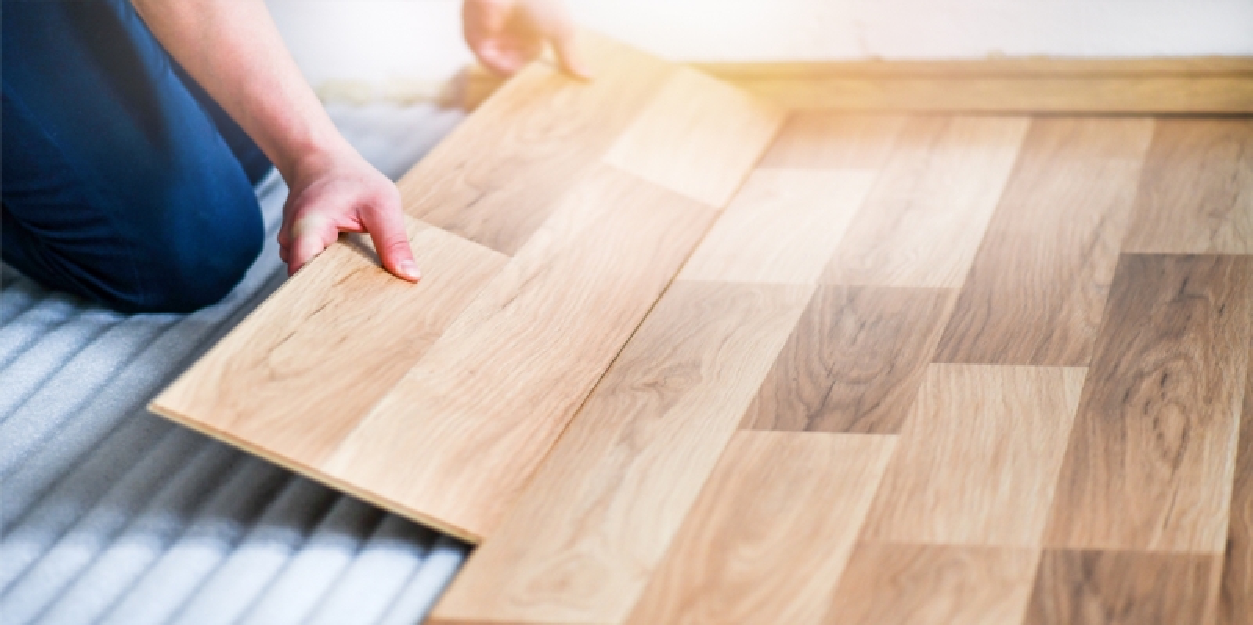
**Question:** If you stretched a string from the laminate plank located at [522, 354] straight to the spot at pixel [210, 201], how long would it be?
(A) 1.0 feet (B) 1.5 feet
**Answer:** (A)

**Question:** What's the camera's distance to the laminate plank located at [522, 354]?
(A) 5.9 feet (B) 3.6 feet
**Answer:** (B)

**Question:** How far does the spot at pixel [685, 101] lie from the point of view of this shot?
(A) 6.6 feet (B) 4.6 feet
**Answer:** (B)

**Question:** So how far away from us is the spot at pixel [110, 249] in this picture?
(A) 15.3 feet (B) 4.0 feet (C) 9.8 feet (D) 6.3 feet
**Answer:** (B)

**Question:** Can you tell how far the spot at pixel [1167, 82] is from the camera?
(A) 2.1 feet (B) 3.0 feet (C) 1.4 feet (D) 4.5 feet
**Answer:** (D)

